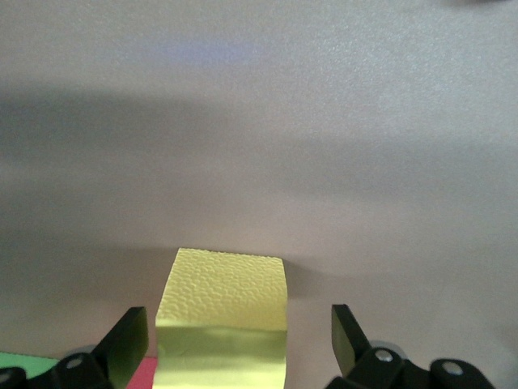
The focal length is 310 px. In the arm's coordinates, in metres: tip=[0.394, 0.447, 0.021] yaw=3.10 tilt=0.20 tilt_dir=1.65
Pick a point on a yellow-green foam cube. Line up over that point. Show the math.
Yellow-green foam cube: pixel (222, 313)
Spot straight below the gripper: (240, 309)
Offset right in the picture ~ -0.007 m
Offset up in the picture ~ 0.018 m
Picture right, in the arm's axes = (cos(yaw), sin(yaw)) = (cos(3.10), sin(3.10)) = (-0.999, 0.042)
Picture up, in the arm's axes = (-sin(yaw), cos(yaw)) = (-0.042, -0.999)
Move = offset right * picture right + offset up * picture up = -0.007 * (-0.999, 0.042) + 0.018 * (-0.042, -0.999) = (0.006, -0.018) m
Target = tip + move = (0.394, 0.447) + (0.006, -0.018) = (0.400, 0.429) m
Distance to move = sqrt(0.006**2 + (-0.018)**2) = 0.019 m
Lined up before the move (within 0.02 m)? 0.019 < 0.02, so yes
